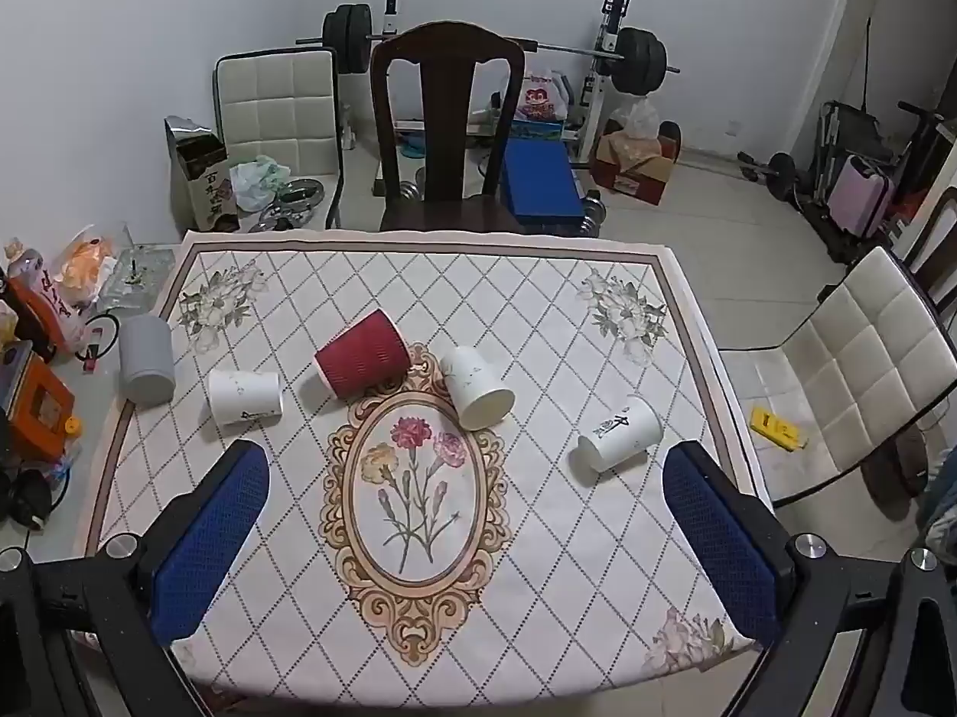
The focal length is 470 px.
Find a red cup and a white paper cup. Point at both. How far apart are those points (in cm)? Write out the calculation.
Red cup: pixel (369, 354), depth: about 55.9 cm
White paper cup: pixel (484, 402), depth: about 54.2 cm
Difference in the image plane: about 14.7 cm
Depth difference = 55.9 - 54.2 = 1.7 cm
Total distance = sqrt(difference in the image plane^2 + depth difference^2) = sqrt(14.7^2 + 1.7^2) = 14.8 cm
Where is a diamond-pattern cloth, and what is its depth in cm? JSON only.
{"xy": [590, 574], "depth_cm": 45.7}
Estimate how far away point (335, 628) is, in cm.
39.9
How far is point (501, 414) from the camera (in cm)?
57.3
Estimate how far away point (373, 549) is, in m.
0.47
